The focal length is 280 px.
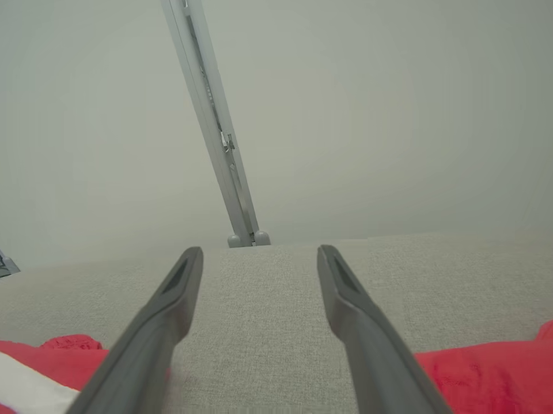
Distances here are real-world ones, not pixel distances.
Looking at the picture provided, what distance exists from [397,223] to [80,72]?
83.6 cm

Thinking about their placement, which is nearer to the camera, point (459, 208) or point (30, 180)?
point (459, 208)

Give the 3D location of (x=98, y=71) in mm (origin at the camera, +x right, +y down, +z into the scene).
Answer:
(-418, -319, 652)

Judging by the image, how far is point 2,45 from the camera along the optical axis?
66.3cm

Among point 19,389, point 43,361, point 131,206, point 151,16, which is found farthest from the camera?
point 131,206

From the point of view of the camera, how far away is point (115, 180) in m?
0.765

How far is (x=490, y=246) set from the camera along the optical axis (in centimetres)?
35.9

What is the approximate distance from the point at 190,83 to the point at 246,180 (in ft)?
0.815

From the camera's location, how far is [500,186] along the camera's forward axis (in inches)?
24.12

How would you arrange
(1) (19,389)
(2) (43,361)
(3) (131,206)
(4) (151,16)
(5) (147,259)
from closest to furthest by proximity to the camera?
(1) (19,389)
(2) (43,361)
(5) (147,259)
(4) (151,16)
(3) (131,206)

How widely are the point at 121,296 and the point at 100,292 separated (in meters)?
0.052

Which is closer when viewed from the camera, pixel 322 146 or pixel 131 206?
pixel 322 146

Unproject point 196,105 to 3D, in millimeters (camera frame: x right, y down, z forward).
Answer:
(-183, -231, 649)

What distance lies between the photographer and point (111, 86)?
0.661m

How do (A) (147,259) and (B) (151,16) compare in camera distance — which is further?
(B) (151,16)

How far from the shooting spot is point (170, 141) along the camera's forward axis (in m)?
0.692

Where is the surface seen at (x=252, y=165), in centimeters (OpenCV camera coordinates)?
(-6.0, -10.1, 69.1)

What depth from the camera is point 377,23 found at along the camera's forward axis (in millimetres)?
542

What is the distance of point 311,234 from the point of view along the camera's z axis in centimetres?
73.9

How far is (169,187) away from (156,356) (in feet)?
2.411

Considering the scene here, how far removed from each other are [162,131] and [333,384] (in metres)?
0.655

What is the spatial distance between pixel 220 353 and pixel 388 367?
9.42 inches

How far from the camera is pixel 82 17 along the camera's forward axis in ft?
2.008
